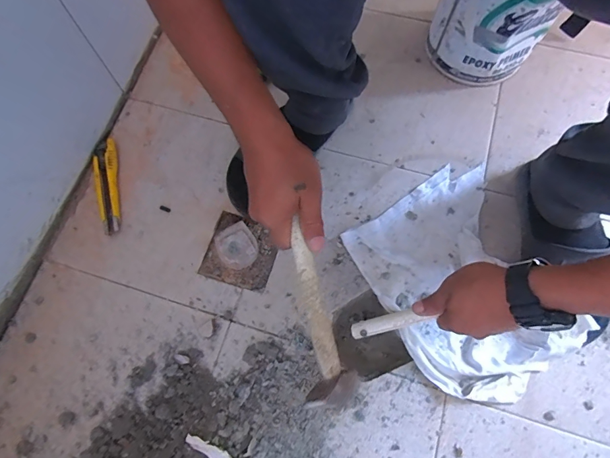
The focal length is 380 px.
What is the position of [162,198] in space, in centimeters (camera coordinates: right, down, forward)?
(-22.3, -4.8, 59.1)

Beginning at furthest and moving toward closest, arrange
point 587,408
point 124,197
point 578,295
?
point 124,197 > point 587,408 > point 578,295

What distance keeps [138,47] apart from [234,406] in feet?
1.95

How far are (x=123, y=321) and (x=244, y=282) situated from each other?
180 mm

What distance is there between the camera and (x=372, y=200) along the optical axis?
1.929 feet

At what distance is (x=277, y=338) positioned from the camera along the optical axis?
0.52 m

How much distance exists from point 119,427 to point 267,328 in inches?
8.95

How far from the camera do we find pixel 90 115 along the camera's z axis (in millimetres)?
580

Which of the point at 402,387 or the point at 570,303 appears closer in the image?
the point at 570,303

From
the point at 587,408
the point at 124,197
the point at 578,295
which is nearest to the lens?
the point at 578,295

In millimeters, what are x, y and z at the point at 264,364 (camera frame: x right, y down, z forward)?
(-55, 181, 508)

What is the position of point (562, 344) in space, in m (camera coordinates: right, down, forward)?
(0.325, 0.145, 0.494)

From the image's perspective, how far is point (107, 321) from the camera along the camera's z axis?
21.14 inches

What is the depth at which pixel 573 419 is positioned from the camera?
492mm

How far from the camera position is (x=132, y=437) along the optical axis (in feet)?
1.59

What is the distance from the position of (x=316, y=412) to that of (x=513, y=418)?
0.25 m

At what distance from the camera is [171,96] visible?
65.8 cm

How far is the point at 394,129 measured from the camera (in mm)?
628

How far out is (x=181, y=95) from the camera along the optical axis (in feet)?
2.16

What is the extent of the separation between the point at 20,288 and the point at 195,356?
280mm

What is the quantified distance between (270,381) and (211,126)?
407 mm

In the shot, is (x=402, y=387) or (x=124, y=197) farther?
(x=124, y=197)

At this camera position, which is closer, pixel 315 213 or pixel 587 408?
pixel 315 213
